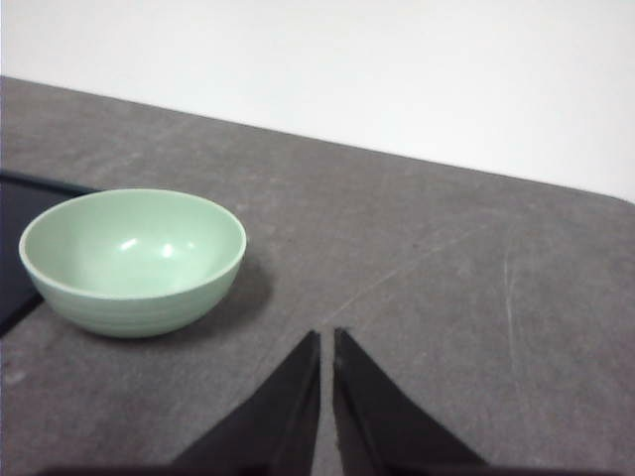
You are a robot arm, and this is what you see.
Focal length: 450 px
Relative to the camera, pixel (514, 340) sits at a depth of 359 mm.
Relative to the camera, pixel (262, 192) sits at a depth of 516 mm.
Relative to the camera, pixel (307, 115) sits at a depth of 701 mm.
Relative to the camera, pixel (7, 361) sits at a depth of 263 mm.
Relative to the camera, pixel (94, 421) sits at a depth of 239 mm.
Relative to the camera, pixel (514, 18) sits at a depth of 606 mm.
